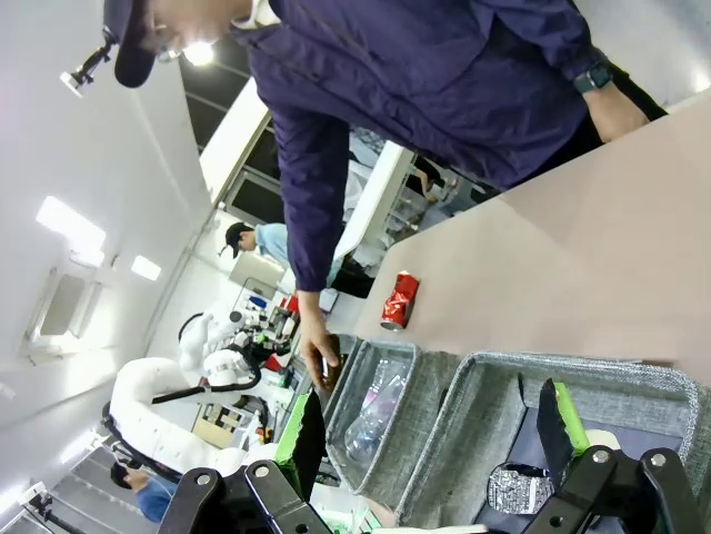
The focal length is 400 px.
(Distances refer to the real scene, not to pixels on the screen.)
Let me check the distance from pixel [56, 197] to pixel [168, 302]. Round it.
Answer: In the real scene, pixel [56, 197] and pixel [168, 302] are separated by 12ft, point to point.
Let me check the distance from pixel [298, 134] to pixel [638, 76]. Round it.
Answer: In the real scene, pixel [298, 134] and pixel [638, 76] are separated by 6ft, point to point.
Let me check the distance from pixel [554, 446] to pixel [381, 191]. Round it.
Answer: In the real scene, pixel [554, 446] and pixel [381, 191] are separated by 7ft, point to point.
Of the two, pixel [298, 134] and pixel [22, 179], which is closest to the camera?
Answer: In the comparison between pixel [298, 134] and pixel [22, 179], the closer to the camera is pixel [298, 134].
How much larger is the depth of pixel [168, 302] than that of pixel [381, 191]? Round it.
Answer: The depth gap between pixel [381, 191] and the farther pixel [168, 302] is 12ft.
Which is further into the scene, pixel [56, 197] or pixel [638, 76]?
Answer: Between pixel [56, 197] and pixel [638, 76], the greater distance from the camera belongs to pixel [56, 197].
